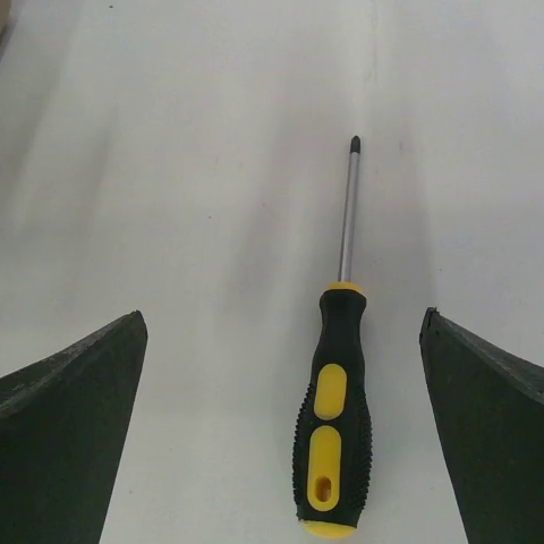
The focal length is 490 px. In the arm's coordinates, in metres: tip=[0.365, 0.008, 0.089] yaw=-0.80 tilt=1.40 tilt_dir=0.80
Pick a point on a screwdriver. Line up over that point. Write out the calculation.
Screwdriver: at (331, 442)
Going straight down, the gripper lands at: (304, 382)
Gap right in the picture ≈ 0.010 m
Gap up in the picture ≈ -0.025 m
Picture right, in the arm's axes = (cos(yaw), sin(yaw)) = (cos(-0.80), sin(-0.80)) = (0.697, -0.717)
Picture up, in the arm's axes = (-sin(yaw), cos(yaw)) = (0.717, 0.697)
Move = gap right * picture right + gap up * picture up = 0.010 * (0.697, -0.717) + (-0.025) * (0.717, 0.697) = (-0.011, -0.025) m
New position = tip + move = (0.365, 0.008) + (-0.011, -0.025) = (0.354, -0.017) m
Length of the move = sqrt((-0.011)^2 + (-0.025)^2) = 0.027 m
Lined up to begin with (within 0.02 m)? 0.027 >= 0.02, so no
